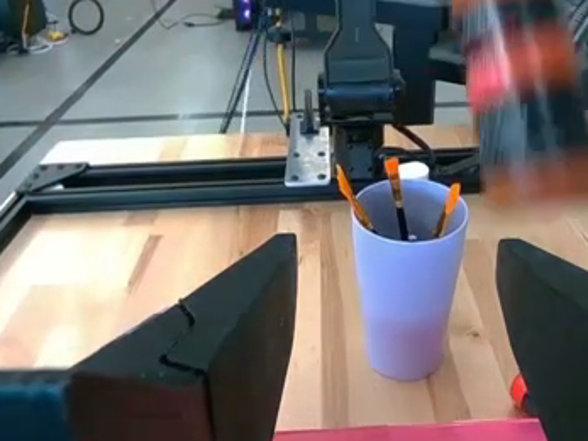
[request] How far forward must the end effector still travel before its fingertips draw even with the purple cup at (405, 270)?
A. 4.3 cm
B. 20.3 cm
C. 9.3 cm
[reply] B
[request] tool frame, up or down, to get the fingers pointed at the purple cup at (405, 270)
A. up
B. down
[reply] B
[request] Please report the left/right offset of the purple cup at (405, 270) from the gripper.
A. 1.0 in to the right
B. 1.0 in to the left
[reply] A
